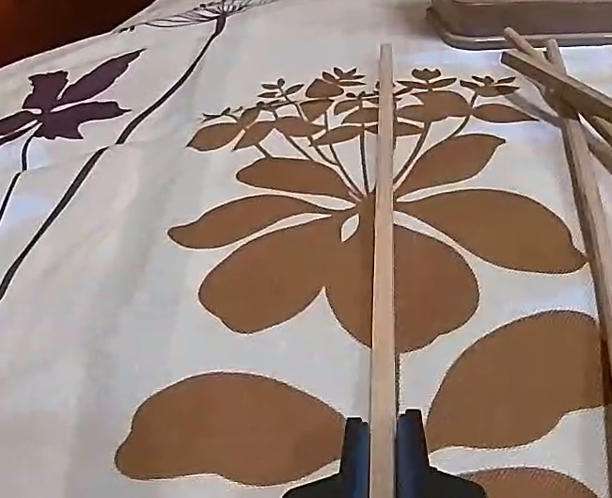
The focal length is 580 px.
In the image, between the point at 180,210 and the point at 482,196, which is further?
the point at 180,210

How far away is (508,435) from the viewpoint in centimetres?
12.0

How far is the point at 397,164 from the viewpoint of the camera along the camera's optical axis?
204mm

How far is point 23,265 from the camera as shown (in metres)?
0.201

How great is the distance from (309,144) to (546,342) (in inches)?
4.81

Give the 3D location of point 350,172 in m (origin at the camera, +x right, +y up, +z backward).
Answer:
(0.015, 0.027, -0.203)

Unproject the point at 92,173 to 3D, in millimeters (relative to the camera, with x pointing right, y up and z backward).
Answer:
(-93, 33, -238)

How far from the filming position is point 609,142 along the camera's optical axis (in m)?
0.185

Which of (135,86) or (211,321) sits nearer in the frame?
(211,321)

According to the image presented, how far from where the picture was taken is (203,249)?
0.187m

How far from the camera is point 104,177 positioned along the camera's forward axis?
0.764ft

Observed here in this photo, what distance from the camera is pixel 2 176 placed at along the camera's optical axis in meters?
0.258

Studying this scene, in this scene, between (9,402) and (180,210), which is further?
(180,210)

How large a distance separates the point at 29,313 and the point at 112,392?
0.178 feet

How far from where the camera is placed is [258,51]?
301mm

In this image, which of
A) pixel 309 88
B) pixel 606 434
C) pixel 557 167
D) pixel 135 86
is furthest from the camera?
pixel 135 86

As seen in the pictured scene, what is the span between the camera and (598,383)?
0.407ft

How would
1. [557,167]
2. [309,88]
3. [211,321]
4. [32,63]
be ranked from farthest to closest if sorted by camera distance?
[32,63]
[309,88]
[557,167]
[211,321]

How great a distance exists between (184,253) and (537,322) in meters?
0.111

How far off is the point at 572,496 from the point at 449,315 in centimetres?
5.8

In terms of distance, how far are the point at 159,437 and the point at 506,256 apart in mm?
109

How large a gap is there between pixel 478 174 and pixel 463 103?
0.164ft

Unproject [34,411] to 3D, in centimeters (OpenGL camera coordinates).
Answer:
(-8.1, -4.5, -15.0)
